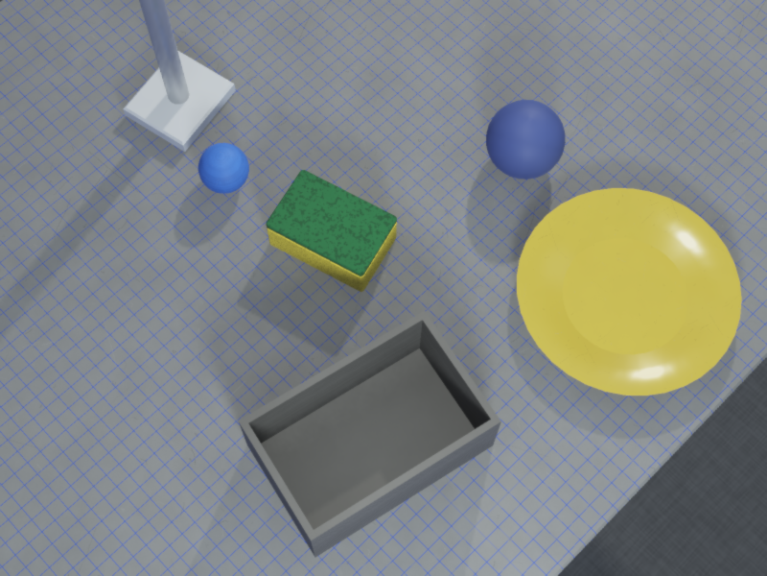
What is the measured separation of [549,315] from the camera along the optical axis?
3.201ft

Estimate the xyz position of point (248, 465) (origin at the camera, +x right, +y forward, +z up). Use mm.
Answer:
(-105, 938, -138)

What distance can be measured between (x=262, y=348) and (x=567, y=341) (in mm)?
247

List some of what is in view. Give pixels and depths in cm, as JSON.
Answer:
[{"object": "ball", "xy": [525, 139], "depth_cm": 98.0}, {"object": "plate", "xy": [629, 292], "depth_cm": 99.1}]

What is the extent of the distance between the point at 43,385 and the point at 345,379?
0.245 metres

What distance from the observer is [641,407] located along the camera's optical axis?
0.958 meters

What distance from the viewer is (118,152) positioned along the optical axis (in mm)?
1043

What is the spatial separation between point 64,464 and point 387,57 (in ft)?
1.483

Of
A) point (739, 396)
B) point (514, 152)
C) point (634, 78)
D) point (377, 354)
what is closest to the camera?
point (377, 354)

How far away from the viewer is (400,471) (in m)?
0.933

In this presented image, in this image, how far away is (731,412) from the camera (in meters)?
1.777

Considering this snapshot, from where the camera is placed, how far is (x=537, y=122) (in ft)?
3.220

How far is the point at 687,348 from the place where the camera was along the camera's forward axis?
0.966 m

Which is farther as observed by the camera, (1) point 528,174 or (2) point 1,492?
(1) point 528,174

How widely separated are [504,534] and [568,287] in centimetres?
21.1

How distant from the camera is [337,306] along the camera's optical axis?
98.9cm

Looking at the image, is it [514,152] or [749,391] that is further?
[749,391]

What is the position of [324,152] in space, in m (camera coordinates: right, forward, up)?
(-0.051, 1.045, 0.118)
